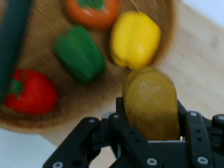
How wide is the yellow pepper @ (136,38) from the gripper's point of view? Around 80 mm
Which is further into the scene, the yellow-brown potato @ (151,104) or the green pepper @ (78,58)? The green pepper
What's the depth of the red pepper @ (30,92) in this frame? Around 312 mm
